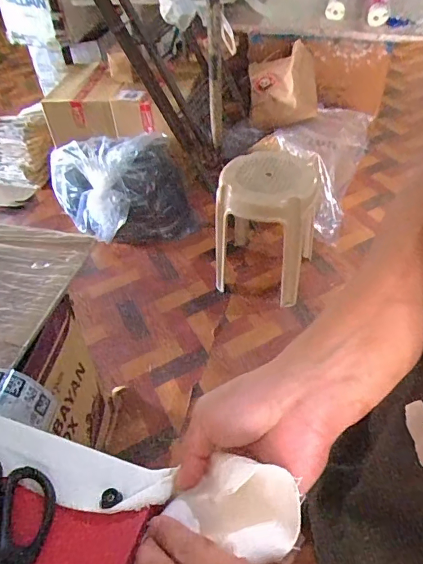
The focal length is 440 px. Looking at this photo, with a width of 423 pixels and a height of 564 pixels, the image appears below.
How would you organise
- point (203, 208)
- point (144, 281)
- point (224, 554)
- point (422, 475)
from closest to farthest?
point (224, 554), point (422, 475), point (144, 281), point (203, 208)

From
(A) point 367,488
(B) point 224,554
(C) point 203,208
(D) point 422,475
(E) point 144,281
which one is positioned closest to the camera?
(B) point 224,554

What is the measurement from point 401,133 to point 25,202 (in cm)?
201.2

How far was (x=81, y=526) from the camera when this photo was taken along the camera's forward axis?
11.65 inches

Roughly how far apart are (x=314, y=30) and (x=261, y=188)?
101.6 centimetres

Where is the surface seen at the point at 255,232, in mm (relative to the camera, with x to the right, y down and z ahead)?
(191, -213, 1894)

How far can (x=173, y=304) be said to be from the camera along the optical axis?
1637 mm

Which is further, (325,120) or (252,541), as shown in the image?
(325,120)

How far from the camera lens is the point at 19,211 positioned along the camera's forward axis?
6.902 feet

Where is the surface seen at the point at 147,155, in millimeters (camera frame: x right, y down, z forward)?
(-247, -488, 1688)

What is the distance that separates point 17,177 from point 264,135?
1.248m

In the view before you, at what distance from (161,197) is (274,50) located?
0.866 meters

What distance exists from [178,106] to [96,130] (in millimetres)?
543

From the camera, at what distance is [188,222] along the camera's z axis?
1.844m

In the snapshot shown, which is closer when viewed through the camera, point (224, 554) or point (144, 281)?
point (224, 554)

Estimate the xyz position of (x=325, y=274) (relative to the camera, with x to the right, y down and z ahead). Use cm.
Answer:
(44.6, -3.0, 171.3)

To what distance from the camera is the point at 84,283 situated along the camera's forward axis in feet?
5.554

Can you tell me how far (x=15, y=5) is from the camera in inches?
88.42

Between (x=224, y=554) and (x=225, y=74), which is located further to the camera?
(x=225, y=74)

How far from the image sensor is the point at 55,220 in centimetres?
212.6

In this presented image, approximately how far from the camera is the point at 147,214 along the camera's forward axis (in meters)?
1.714

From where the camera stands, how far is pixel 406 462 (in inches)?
12.00

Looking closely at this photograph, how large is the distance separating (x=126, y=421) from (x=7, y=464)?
1054 mm
